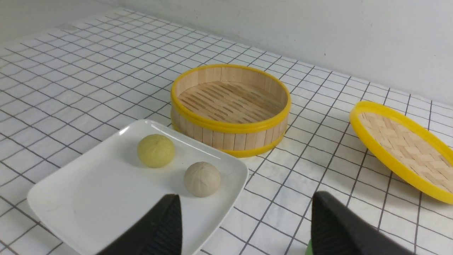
Should a centred tool travel away from or towards the left side of the frame to grab the yellow bun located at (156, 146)? towards
Seen through the back of a slide of this image, which side holds the yellow bun, left or right? right
Sliding the camera sideways to centre the plate located at (90, 200), which way should it move, left or right? left
